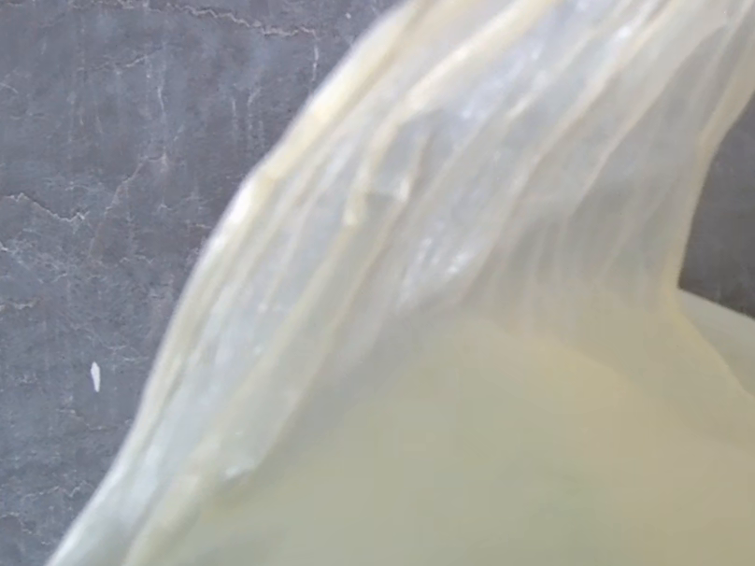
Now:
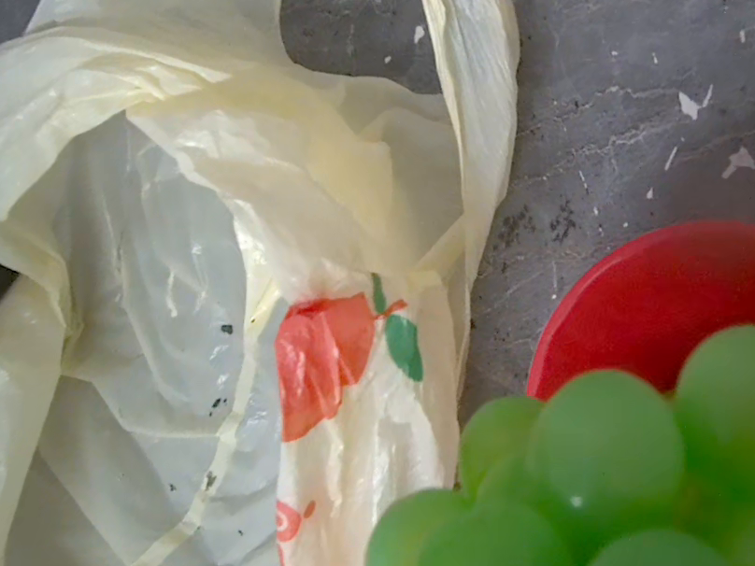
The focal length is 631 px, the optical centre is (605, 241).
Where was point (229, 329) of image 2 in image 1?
out of view
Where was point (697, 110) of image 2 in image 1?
out of view
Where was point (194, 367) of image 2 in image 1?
out of view
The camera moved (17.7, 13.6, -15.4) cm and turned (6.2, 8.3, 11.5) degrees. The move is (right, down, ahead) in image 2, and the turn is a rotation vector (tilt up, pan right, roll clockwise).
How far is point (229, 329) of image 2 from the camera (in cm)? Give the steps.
Match in image 1: out of view, so can't triangulate
Depth by eye ≈ 27.2 cm
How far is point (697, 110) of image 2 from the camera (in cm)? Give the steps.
Match in image 1: out of view, so can't triangulate
Depth by eye ≈ 20.8 cm
